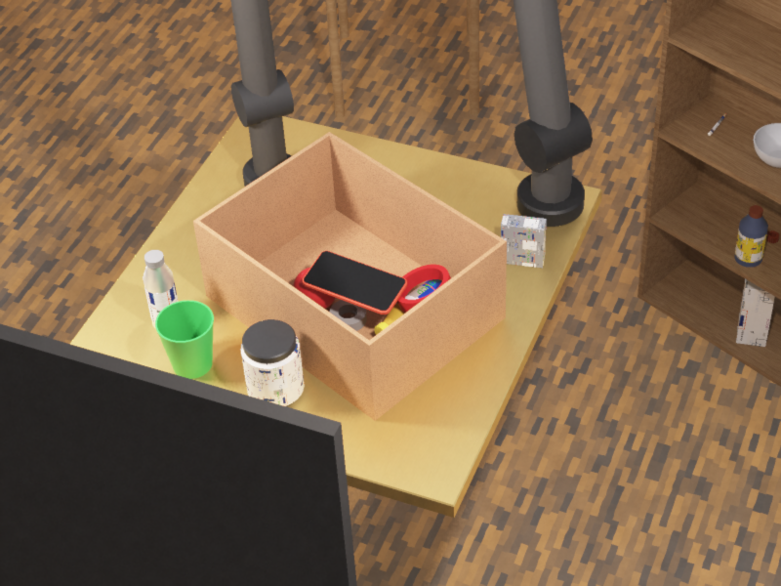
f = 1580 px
How far from the camera would you say the bottle @ <158, 283> is?
(A) 571 centimeters
(B) 250 centimeters
(C) 378 centimeters
(D) 864 centimeters

B

I'd like the distance from the camera to the jar @ <272, 362>.
(A) 450 centimeters
(B) 237 centimeters

B

What is the distance between the bottle @ <158, 283> and the box @ <524, 239>, measured point to point?
(A) 100 centimeters
(B) 60 centimeters

B

Quick sanity check: the cup @ <187, 337> more than 600 centimeters out from the camera?
(A) No
(B) Yes

A

Let me know the depth of the box @ <524, 239>.
(A) 123 centimeters
(B) 261 centimeters
(C) 58 centimeters
(D) 552 centimeters

B

Is pixel <487, 59> more in the foreground than pixel <317, 312>?
(A) No
(B) Yes

A

Out of pixel <357, 165> and pixel <603, 177>, which is closer in?
(A) pixel <603, 177>
(B) pixel <357, 165>

B

Need depth of pixel <374, 215> from the camera.
(A) 186 centimeters
(B) 268 centimeters
(C) 130 centimeters
(D) 90 centimeters

B

